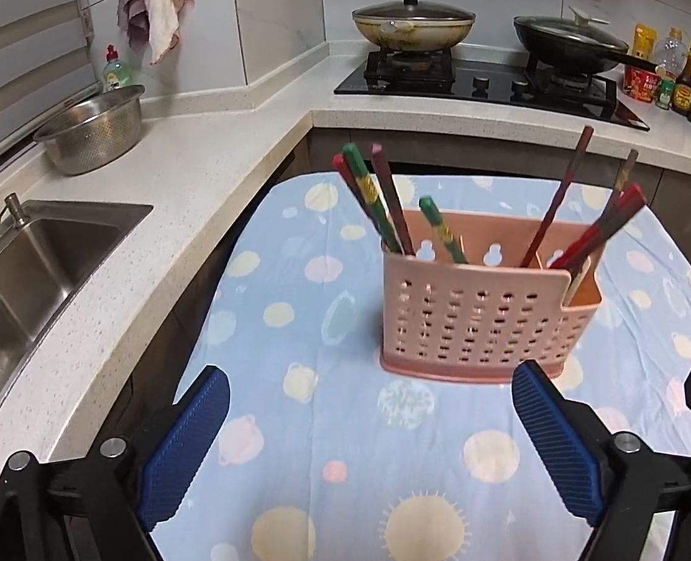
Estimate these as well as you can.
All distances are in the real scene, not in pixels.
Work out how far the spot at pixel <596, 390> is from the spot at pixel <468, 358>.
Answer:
They're about 0.147 meters apart.
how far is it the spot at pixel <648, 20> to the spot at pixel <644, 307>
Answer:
They're about 1.141 meters apart.
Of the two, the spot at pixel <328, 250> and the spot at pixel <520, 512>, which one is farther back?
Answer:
The more distant is the spot at pixel <328, 250>.
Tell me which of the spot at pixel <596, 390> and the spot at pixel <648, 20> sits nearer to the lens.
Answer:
That would be the spot at pixel <596, 390>.
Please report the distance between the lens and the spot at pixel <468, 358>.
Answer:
0.318 meters.
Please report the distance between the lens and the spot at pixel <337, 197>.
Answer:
Depth: 0.560 meters.
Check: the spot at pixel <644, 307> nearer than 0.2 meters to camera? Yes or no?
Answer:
No.
